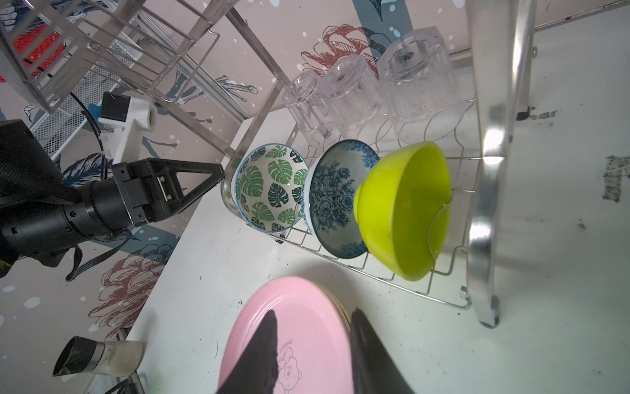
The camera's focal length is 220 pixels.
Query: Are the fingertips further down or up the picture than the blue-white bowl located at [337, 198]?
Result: down
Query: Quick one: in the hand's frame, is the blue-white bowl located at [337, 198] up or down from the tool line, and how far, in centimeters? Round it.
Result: down by 5 cm
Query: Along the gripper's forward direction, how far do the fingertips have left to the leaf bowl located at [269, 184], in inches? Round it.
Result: 11 in
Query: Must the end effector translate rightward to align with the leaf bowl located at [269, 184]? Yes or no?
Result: no
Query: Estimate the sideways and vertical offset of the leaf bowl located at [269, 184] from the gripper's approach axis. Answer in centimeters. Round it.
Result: left by 7 cm and down by 6 cm
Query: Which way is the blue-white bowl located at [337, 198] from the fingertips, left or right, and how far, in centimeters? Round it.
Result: right by 3 cm
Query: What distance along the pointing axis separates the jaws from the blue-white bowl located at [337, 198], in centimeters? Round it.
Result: 19 cm
